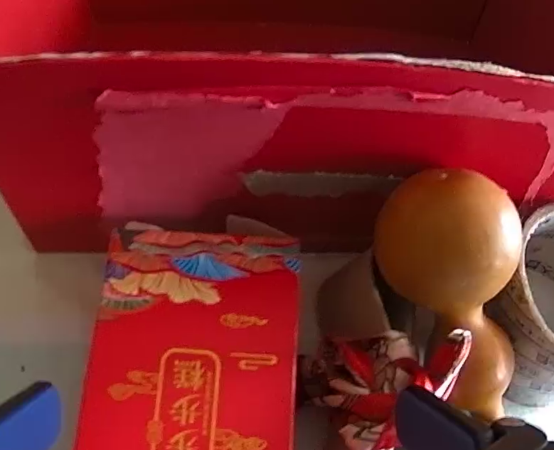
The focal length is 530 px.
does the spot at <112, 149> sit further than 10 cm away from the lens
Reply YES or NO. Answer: YES
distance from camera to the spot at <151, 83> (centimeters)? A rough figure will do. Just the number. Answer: 16
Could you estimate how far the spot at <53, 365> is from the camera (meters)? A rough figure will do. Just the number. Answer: 0.23
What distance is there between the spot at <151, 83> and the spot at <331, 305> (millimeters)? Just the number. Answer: 131
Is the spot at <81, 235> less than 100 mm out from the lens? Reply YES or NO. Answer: NO
